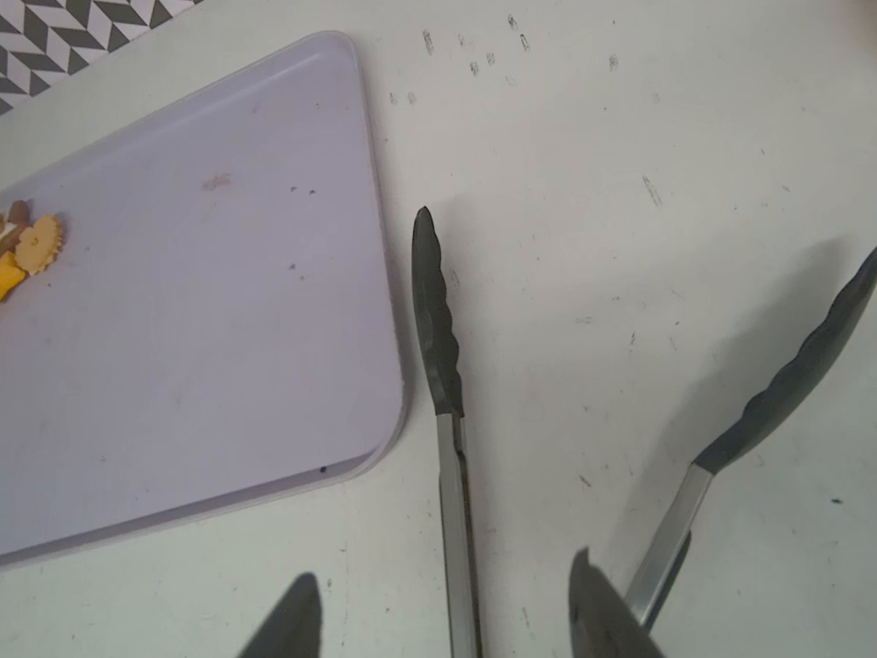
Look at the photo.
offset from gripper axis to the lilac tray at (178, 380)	left 12 cm and down 6 cm
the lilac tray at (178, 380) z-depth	27 cm
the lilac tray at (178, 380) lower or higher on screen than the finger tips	higher
